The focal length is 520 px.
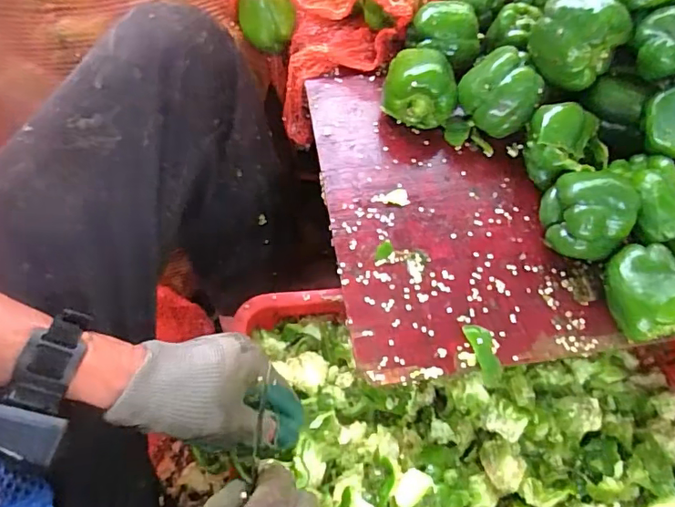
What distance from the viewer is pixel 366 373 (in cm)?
46.3

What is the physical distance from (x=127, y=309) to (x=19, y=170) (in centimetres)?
14.4

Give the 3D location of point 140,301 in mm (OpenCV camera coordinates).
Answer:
(-177, 43, 473)

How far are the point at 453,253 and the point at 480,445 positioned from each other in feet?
0.697

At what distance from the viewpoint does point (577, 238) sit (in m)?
0.483

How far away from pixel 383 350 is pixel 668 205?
0.970 feet

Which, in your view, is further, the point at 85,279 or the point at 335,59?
the point at 335,59

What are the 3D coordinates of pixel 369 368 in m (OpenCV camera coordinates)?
(0.029, 0.104, 0.464)

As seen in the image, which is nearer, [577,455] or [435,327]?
[435,327]

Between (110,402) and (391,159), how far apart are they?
0.365 metres

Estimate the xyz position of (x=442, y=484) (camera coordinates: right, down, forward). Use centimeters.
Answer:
(9.8, 21.6, 48.1)

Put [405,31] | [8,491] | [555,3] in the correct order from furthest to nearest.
[405,31]
[555,3]
[8,491]

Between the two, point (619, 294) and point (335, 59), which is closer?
point (619, 294)

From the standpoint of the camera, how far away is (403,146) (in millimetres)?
582

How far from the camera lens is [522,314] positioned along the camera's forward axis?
19.51 inches

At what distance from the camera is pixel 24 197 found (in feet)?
1.426

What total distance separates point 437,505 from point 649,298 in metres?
0.264

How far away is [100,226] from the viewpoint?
0.447m

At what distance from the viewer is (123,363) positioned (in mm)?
381

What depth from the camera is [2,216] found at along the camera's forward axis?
1.419 ft

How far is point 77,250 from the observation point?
44.4 cm

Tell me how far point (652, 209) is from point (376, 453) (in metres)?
0.346

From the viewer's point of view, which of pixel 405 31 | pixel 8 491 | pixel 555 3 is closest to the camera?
pixel 8 491
